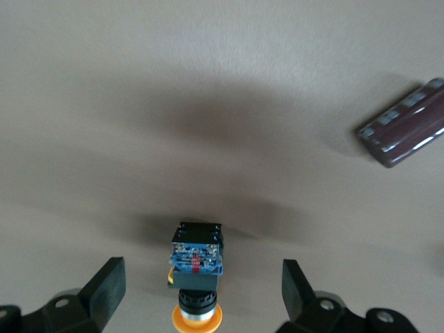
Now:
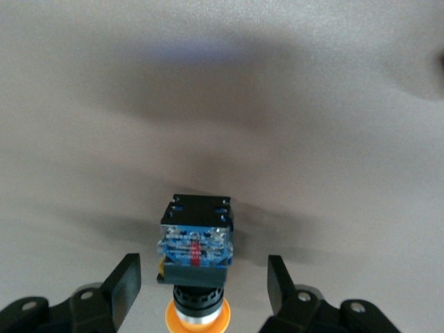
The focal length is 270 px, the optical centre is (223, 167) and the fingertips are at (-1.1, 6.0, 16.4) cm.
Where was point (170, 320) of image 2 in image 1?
[175, 318]
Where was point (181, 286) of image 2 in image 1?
[185, 290]
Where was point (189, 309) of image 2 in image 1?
[190, 308]
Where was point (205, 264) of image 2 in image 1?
[203, 272]
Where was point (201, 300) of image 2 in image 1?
[199, 301]
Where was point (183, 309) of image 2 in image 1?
[186, 308]
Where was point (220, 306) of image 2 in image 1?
[214, 307]
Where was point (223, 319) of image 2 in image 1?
[216, 318]
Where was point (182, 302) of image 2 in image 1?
[185, 302]
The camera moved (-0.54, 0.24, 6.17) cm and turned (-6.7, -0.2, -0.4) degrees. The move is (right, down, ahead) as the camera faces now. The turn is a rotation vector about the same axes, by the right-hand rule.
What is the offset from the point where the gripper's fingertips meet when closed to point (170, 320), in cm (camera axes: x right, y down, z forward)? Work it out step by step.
Match in image 1: (175, 318)
Lens distortion: small
Corrected for the turn = (175, 318) rotated by (6.7, 0.2, 0.4) degrees = (178, 279)
Parallax in y = 279 − 320 = -41 px
Pixels from centre = 279 − 167 = 112 px
Depth = (focal length × move down − pixels from centre × move ahead) ÷ parallax = (270 × 0.24 − 112 × 6.17) ÷ (-41) = (64.8 − 691.04) ÷ (-41) = -626.24 ÷ (-41) = 15.3 cm
Right of the camera ≈ -3.1 cm
Down from the camera ≈ 8.8 cm
From the fingertips = (right, down, depth) − fingertips = (-3.1, 8.8, 15.3) − (-1.1, 6.0, 16.4) = (-2.0, 2.8, -1.1) cm
Between the fingers? no
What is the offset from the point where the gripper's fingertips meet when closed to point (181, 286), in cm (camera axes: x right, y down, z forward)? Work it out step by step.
Match in image 1: (185, 290)
Lens distortion: small
Corrected for the turn = (185, 290) rotated by (6.7, 0.2, 0.4) degrees = (187, 253)
Parallax in y = 253 − 286 = -33 px
Pixels from centre = 253 − 167 = 86 px
Depth = (focal length × move down − pixels from centre × move ahead) ÷ parallax = (270 × 0.24 − 86 × 6.17) ÷ (-33) = (64.8 − 530.62) ÷ (-33) = -465.82 ÷ (-33) = 14.1 cm
Right of the camera = (x − centre x) × depth ÷ focal length = (181 − 223) × 14.1 ÷ 270 = -2.2 cm
Down from the camera = (y − centre y) × depth ÷ focal length = (286 − 167) × 14.1 ÷ 270 = 6.2 cm
From the fingertips = (right, down, depth) − fingertips = (-2.2, 6.2, 14.1) − (-1.1, 6.0, 16.4) = (-1.1, 0.2, -2.3) cm
Between the fingers? yes
